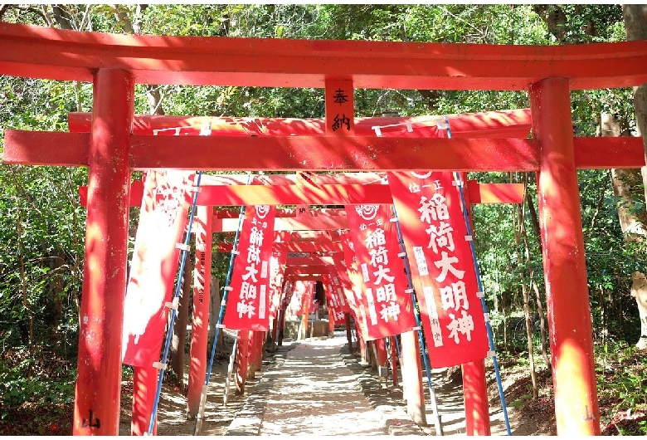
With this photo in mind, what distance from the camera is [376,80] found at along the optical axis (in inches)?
190

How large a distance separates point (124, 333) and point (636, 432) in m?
5.60

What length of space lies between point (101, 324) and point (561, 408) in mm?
3396

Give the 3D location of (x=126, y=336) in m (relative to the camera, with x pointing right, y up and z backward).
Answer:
(-1.83, -1.08, -5.64)

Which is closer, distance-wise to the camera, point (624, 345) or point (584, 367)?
point (584, 367)

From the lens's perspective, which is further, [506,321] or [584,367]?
[506,321]

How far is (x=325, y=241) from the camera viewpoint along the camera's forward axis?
51.9ft

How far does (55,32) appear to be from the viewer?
14.4 ft

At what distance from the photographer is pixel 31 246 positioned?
30.3ft

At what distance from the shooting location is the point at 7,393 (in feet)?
24.2

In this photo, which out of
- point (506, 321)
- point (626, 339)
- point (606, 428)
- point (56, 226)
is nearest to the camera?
point (606, 428)

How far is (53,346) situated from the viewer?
10.3 metres

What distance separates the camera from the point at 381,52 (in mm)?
4602

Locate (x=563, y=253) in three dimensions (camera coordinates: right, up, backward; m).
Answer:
(1.83, -0.26, -4.62)

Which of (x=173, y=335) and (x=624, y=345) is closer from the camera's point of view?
(x=624, y=345)

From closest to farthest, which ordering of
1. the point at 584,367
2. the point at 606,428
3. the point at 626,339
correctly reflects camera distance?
the point at 584,367, the point at 606,428, the point at 626,339

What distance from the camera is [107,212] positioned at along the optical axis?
435 centimetres

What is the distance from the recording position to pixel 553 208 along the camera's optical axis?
4.70 metres

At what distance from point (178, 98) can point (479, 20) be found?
4.96 metres

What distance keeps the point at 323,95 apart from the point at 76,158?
1034 cm

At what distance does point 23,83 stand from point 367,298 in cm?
679

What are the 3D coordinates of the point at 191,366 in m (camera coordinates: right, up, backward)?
(-2.25, -2.49, -10.34)

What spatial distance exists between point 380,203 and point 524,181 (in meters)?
2.48
